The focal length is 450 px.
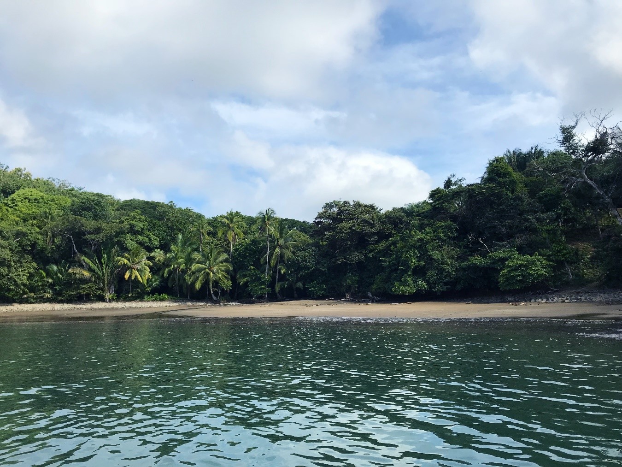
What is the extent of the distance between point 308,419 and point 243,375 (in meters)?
5.66

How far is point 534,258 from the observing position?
3984 centimetres

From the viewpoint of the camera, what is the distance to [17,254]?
53594 mm

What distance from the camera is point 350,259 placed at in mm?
54094

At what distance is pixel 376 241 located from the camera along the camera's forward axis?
184 feet

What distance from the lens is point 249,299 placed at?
61.9 m

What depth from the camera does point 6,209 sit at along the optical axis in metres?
60.6

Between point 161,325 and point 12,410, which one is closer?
point 12,410

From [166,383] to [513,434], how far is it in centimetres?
1040

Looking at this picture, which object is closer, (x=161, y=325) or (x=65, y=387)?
(x=65, y=387)

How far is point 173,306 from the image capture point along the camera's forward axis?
5550cm

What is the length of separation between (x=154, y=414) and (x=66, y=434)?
200 cm

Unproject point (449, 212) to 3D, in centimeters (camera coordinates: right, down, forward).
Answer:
(1573, -235, 5084)

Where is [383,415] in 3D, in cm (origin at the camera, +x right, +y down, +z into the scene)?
(174, 434, 1074)

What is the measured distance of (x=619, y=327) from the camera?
80.0 ft

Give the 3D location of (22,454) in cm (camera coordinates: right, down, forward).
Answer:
(-553, 423, 862)

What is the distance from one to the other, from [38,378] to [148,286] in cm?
4572

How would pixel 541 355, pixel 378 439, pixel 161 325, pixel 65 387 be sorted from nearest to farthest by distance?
pixel 378 439 < pixel 65 387 < pixel 541 355 < pixel 161 325

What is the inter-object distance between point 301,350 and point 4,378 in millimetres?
11553

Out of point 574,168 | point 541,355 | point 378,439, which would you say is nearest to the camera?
point 378,439

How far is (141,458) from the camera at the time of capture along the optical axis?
27.4 ft

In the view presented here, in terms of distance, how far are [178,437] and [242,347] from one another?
12.9 metres

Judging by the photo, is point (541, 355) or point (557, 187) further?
point (557, 187)
